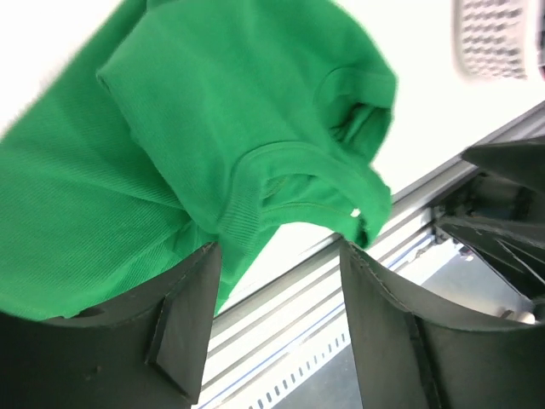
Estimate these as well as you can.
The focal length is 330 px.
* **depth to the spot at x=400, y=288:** 0.090 m
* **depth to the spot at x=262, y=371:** 0.341 m
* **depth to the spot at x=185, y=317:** 0.093 m
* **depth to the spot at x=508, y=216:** 0.423 m
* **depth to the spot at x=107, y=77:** 0.163 m
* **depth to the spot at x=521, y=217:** 0.408 m
